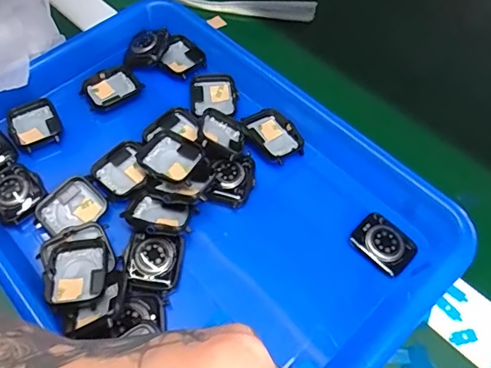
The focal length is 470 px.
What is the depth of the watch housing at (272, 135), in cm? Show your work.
Edge pixels: (261, 110), (301, 153)
Real span ≈ 4.6 cm
Span in pixels = sqrt((301 - 261)^2 + (153 - 110)^2) = 59 px
Depth = focal length * real span / span in pixels = 470 * 4.6 / 59 = 36.6 cm
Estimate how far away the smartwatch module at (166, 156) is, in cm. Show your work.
Edge pixels: (145, 143), (192, 173)
Real span ≈ 4.1 cm
Span in pixels = sqrt((192 - 145)^2 + (173 - 143)^2) = 56 px
Depth = focal length * real span / span in pixels = 470 * 4.1 / 56 = 34.4 cm
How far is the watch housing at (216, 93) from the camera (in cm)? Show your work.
Edge pixels: (190, 95), (237, 95)
Real span ≈ 3.9 cm
Span in pixels = 237 - 190 = 47 px
Depth = focal length * real span / span in pixels = 470 * 3.9 / 47 = 39.0 cm
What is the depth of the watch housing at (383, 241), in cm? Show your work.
Edge pixels: (359, 223), (408, 265)
Real span ≈ 4.3 cm
Span in pixels = sqrt((408 - 359)^2 + (265 - 223)^2) = 65 px
Depth = focal length * real span / span in pixels = 470 * 4.3 / 65 = 31.1 cm
